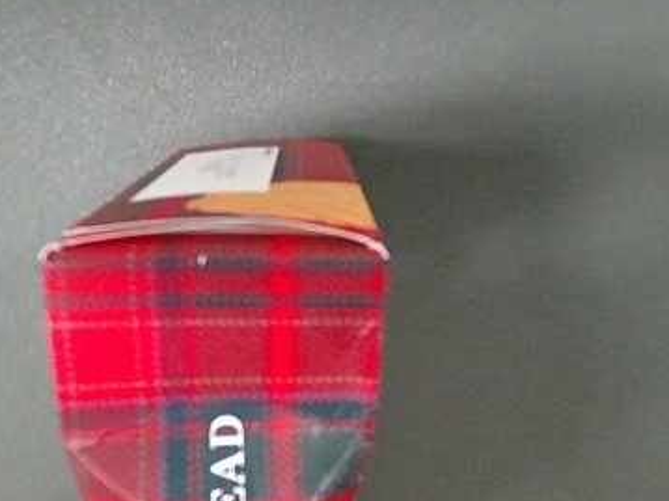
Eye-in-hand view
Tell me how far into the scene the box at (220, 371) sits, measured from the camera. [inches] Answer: 3.2 inches from the camera.
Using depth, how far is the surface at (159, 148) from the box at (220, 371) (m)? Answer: It's about 0.131 metres.
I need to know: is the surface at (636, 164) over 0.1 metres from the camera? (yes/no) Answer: yes
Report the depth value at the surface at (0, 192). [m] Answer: Roughly 0.200 metres.
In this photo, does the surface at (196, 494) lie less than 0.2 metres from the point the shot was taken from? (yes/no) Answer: yes
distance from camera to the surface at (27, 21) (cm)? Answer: The depth is 19.3 centimetres.
